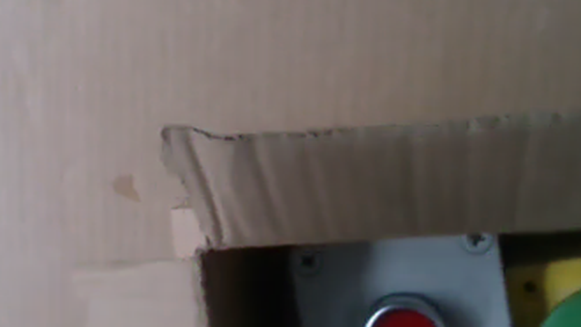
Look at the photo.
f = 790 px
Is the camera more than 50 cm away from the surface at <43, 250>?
No
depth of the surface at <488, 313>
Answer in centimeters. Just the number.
27.6
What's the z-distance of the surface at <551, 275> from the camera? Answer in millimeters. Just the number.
289
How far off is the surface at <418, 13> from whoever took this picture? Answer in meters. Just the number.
0.356
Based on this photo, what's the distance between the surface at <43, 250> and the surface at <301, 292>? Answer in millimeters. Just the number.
170
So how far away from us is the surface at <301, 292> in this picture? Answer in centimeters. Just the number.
28.4
